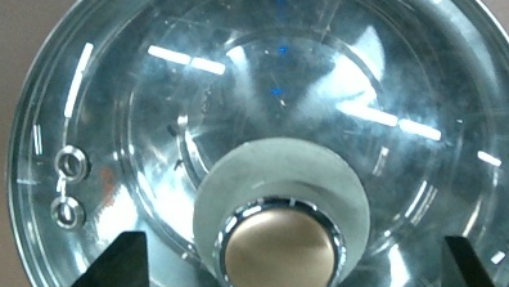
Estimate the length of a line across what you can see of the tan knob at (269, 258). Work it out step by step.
Physical size ~ 3.6 cm
Edges: (224, 258), (336, 258)
Apparent size = 336 - 224 = 112 px
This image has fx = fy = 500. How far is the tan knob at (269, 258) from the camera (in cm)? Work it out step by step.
Depth = focal length * physical size / apparent size = 500 * 3.6 / 112 = 16.1 cm
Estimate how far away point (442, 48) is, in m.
0.226
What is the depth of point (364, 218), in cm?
18.7
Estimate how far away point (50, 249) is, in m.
0.222
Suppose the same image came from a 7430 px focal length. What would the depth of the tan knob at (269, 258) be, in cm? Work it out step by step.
Depth = focal length * physical size / apparent size = 7430 * 3.6 / 112 = 238.8 cm
